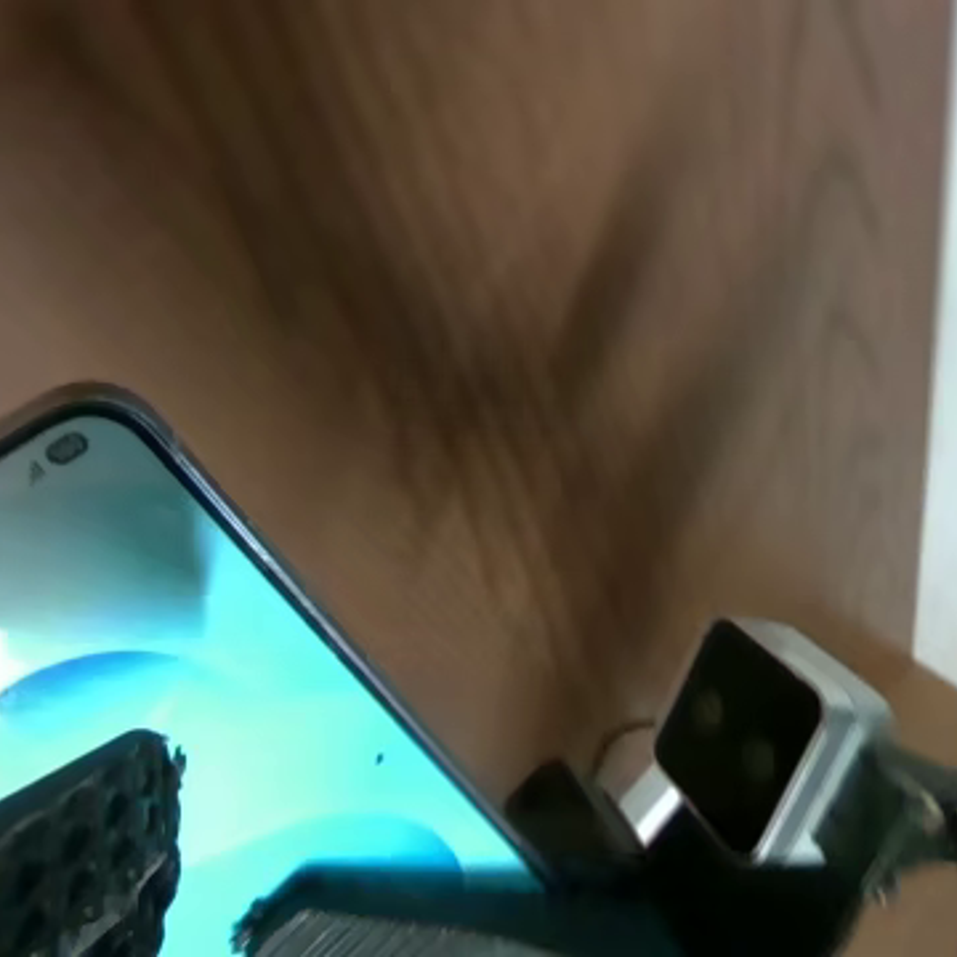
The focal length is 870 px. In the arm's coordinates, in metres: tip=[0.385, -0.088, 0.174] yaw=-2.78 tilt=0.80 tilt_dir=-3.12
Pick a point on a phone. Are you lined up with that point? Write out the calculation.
Phone: pixel (57, 607)
Where the gripper would land if lowered vertically: (13, 255)
Error right in the picture ≈ -0.032 m (as if seen from straight overhead; perspective puts the point's pixel right of the landing spot)
Error up in the picture ≈ 0.009 m (as if seen from straight overhead; perspective puts the point's pixel below the landing spot)
Picture right, in the arm's axes = (cos(yaw), sin(yaw)) = (cos(-2.78), sin(-2.78)) = (-0.935, -0.354)
Picture up, in the arm's axes = (-sin(yaw), cos(yaw)) = (0.354, -0.935)
Move = error right * picture right + error up * picture up = -0.032 * (-0.935, -0.354) + 0.009 * (0.354, -0.935) = (0.033, 0.003) m
Goal = tip + move = (0.385, -0.088) + (0.033, 0.003) = (0.418, -0.085) m
Length of the move = sqrt(0.033^2 + 0.003^2) = 0.033 m
Lined up (within 0.02 m)? 0.033 >= 0.02, so no
